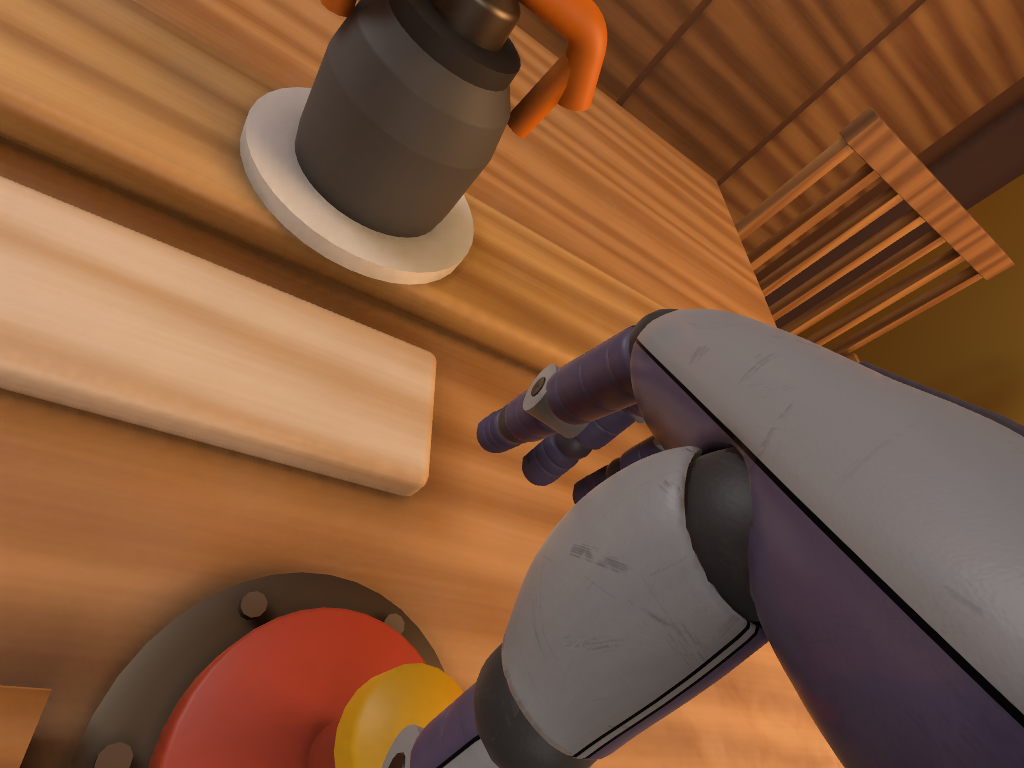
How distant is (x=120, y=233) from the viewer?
1.052 feet

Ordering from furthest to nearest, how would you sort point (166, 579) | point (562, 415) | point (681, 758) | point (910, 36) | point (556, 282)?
point (910, 36) > point (556, 282) > point (681, 758) > point (166, 579) > point (562, 415)

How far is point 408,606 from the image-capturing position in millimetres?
337

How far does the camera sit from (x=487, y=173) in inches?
26.03

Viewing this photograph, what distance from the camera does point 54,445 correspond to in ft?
0.901

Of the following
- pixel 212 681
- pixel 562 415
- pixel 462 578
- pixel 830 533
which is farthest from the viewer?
pixel 462 578

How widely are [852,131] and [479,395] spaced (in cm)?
99.3

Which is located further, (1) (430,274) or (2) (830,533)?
(1) (430,274)

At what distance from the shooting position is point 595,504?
0.089 metres

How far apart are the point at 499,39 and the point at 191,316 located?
24.6 cm

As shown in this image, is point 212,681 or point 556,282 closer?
point 212,681

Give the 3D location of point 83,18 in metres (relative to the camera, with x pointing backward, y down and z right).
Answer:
(-0.376, -0.239, -0.280)

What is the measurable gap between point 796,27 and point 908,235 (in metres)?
0.850

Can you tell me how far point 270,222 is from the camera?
0.386m

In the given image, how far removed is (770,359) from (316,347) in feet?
1.035

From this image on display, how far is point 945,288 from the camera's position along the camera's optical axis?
1373 millimetres

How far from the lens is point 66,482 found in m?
0.270

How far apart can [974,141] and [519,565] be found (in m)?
2.403

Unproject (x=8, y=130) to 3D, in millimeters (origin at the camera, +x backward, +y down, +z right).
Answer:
(-329, -145, -288)

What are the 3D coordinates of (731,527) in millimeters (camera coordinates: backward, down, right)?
(-75, 19, 29)

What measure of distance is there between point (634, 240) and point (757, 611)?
78.9cm

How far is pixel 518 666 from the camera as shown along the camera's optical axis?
0.093 meters

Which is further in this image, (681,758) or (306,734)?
(681,758)
